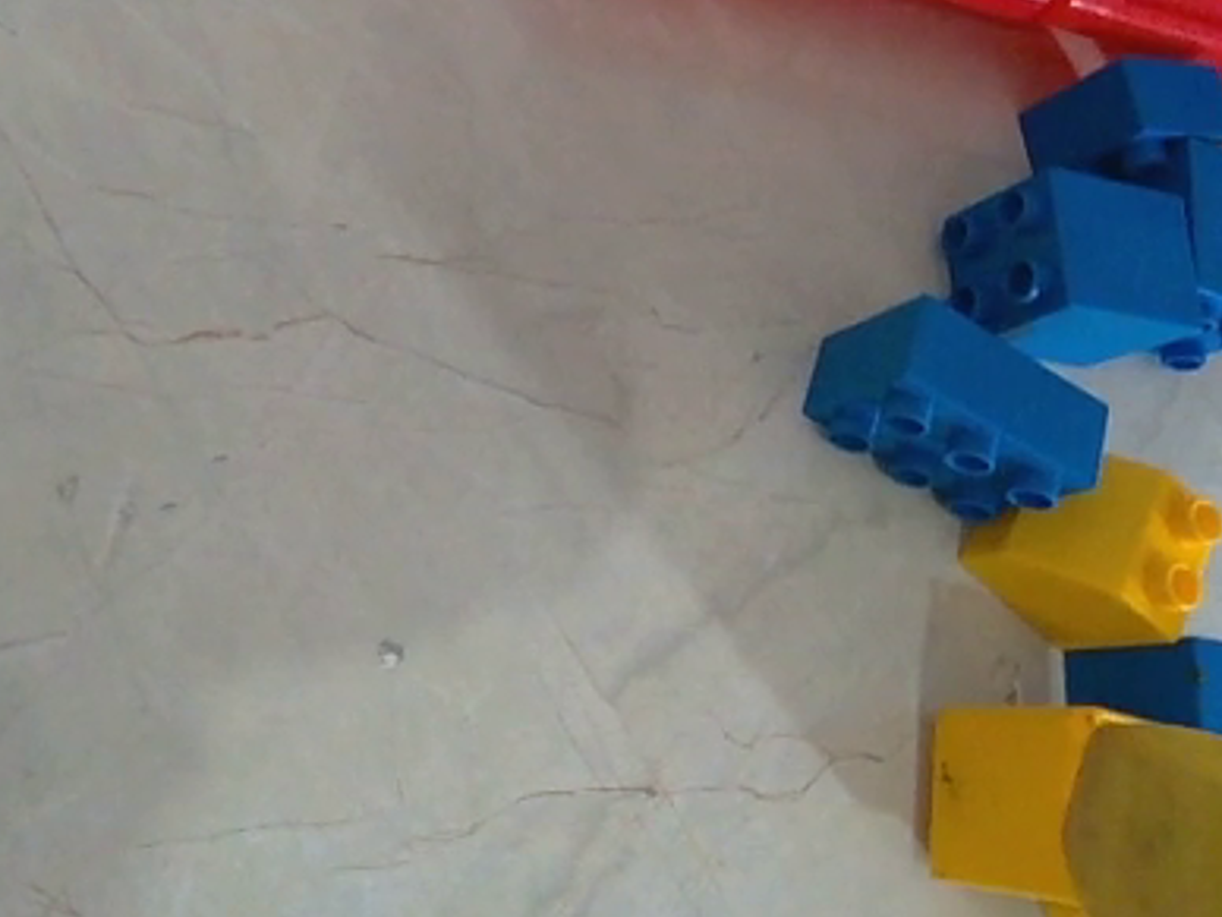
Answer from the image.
The longest visible dimension of the square blue brick at (968, 420) is 56 mm.
The depth of the hollow yellow brick at (1100, 568) is 240 mm.
Looking through the camera, the square blue brick at (968, 420) is about 232 mm away.
The width across the square blue brick at (968, 420) works out to 34 mm.
